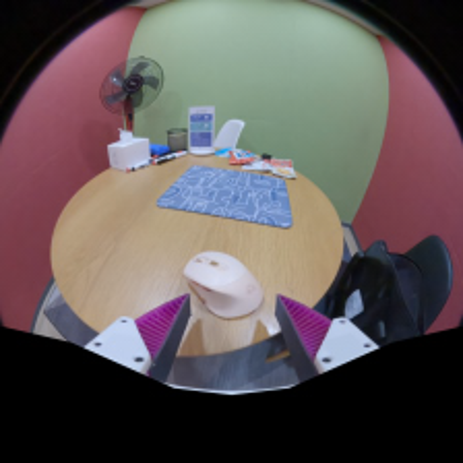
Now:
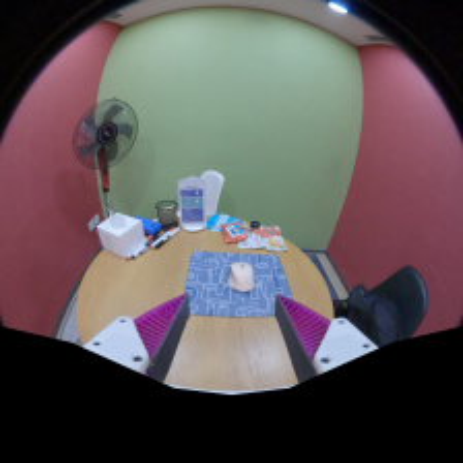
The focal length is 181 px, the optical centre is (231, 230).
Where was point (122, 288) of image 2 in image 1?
[112, 189]
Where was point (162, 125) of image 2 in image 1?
[189, 80]
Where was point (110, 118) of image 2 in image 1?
[137, 72]
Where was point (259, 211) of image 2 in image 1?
hidden
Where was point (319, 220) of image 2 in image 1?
[346, 188]
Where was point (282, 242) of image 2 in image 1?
[292, 172]
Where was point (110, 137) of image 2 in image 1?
[136, 86]
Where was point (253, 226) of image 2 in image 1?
[264, 157]
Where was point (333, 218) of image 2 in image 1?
[361, 189]
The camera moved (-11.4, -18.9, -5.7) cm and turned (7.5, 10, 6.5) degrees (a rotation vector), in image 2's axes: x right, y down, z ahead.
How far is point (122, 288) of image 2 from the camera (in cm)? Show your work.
Same point in image 1: (112, 189)
Lens distortion: too large to triangulate
Estimated depth: about 43.2 cm
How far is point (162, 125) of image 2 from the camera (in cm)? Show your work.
Same point in image 1: (189, 80)
Lens distortion: too large to triangulate
Estimated depth: about 113.2 cm
